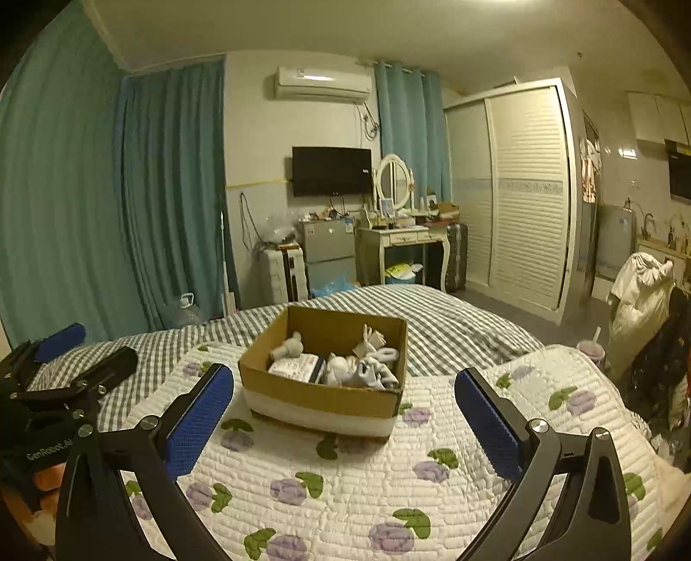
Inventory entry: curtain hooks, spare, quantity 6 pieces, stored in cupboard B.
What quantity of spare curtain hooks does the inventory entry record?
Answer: The entry records 6 pieces.
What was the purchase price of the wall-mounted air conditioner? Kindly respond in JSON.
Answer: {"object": "air conditioner", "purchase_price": null, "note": "The price cannot be determined from the photo."}
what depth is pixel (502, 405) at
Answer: 0.07 m.
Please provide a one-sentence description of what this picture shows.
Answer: A wide-angle view of a bedroom shows an open cardboard box of assorted items on a floral quilted bed cover, with gripper jaws in the foreground and furniture along the far wall.
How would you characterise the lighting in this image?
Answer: Dim, yellowish indoor lighting.
